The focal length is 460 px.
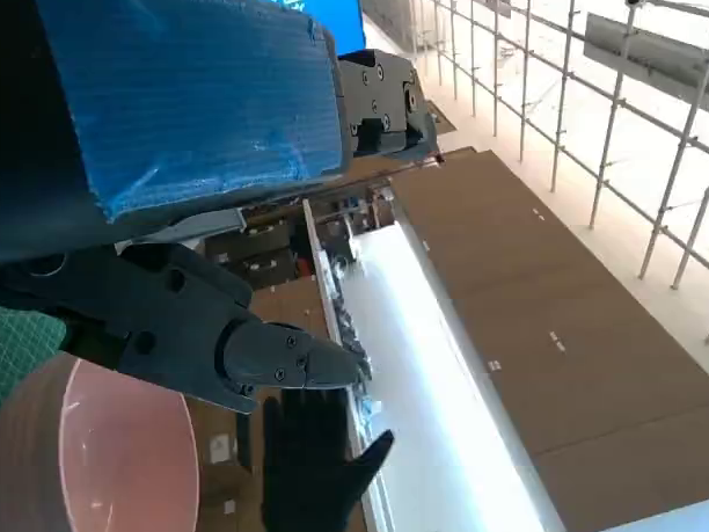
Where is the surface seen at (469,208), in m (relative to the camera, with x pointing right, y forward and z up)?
(0.782, 3.088, 0.394)

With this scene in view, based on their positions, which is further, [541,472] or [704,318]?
[704,318]

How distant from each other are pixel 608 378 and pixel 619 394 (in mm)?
83

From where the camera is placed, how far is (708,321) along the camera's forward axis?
2472 millimetres

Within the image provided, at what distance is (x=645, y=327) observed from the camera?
7.123 ft

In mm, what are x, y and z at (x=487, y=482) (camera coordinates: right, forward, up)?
(663, 2263, -1083)

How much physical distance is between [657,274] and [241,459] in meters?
2.602

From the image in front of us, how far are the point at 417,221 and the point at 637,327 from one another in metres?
1.427

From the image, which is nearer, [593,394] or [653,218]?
[593,394]

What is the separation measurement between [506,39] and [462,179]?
1.233 metres

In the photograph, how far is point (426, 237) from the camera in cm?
294.8

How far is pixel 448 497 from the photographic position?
88.55 inches

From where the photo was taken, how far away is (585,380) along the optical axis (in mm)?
2033

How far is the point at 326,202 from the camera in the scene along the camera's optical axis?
389.0cm

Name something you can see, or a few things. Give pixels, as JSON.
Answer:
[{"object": "bowl", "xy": [88, 460]}]

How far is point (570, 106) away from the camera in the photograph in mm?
3217

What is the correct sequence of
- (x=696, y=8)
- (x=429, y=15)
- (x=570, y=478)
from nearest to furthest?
(x=570, y=478), (x=696, y=8), (x=429, y=15)

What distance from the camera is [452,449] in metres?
2.406
